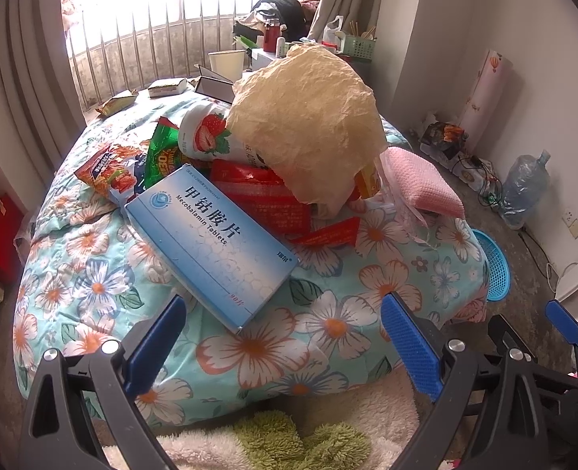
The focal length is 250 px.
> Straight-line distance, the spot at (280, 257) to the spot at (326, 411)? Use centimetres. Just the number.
14.8
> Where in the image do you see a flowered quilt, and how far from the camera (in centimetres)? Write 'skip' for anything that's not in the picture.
(95, 285), 17.6 centimeters
